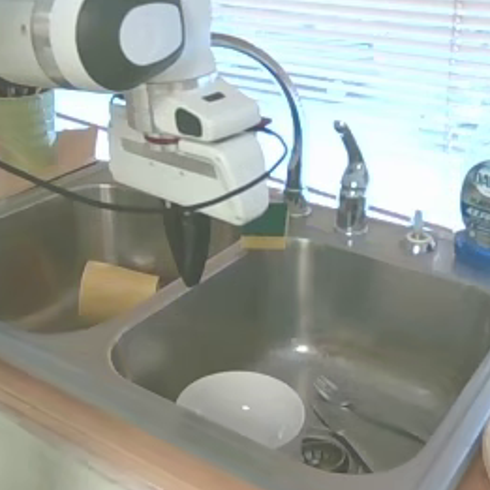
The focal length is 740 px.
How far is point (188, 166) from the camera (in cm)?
67.5
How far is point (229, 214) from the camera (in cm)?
65.2
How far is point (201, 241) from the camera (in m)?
0.733
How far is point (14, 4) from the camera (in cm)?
56.2
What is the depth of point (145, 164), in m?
0.720
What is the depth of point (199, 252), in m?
0.738
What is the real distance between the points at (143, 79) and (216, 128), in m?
0.075
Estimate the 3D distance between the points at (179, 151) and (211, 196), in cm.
5.4
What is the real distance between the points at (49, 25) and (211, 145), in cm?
16.1
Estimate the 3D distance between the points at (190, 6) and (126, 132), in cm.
16.1
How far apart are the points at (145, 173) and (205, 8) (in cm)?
17.8
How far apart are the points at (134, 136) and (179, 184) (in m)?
0.072
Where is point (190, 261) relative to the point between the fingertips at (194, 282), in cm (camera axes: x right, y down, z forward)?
-0.1, -2.3, -2.8
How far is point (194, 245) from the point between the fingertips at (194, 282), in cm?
5.4
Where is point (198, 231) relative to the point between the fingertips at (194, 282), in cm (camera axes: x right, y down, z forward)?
0.8, -5.3, -4.1
